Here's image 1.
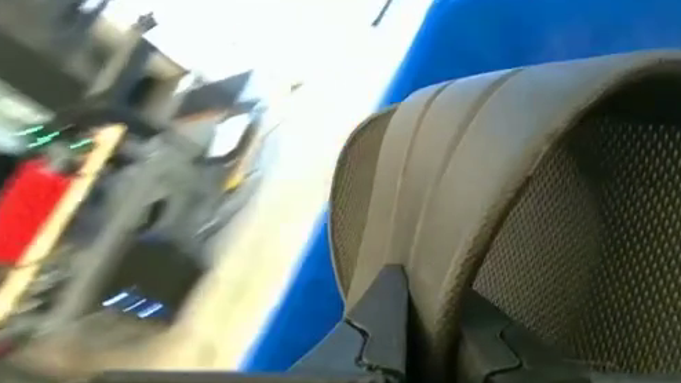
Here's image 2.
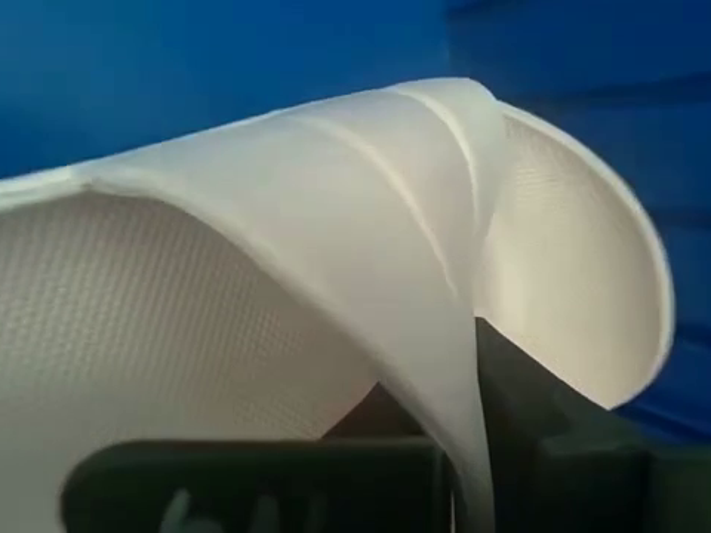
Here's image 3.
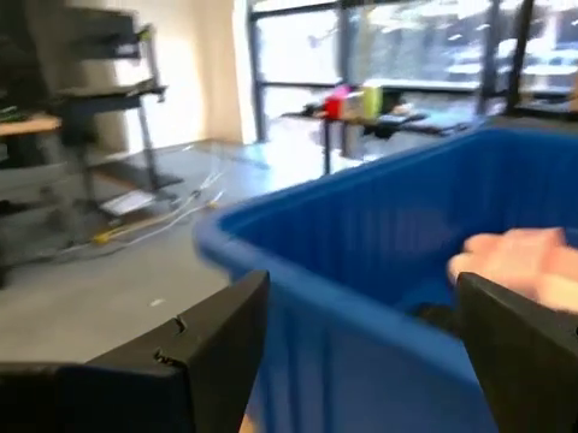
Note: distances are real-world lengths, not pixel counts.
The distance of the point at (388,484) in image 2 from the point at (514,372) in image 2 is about 0.05 m.
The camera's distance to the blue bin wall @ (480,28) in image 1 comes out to 0.58 m.
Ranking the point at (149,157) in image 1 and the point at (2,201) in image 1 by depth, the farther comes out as the point at (149,157) in image 1.
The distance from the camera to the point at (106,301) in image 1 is 2.67 m.
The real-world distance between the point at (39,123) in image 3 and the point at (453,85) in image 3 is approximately 3.57 m.
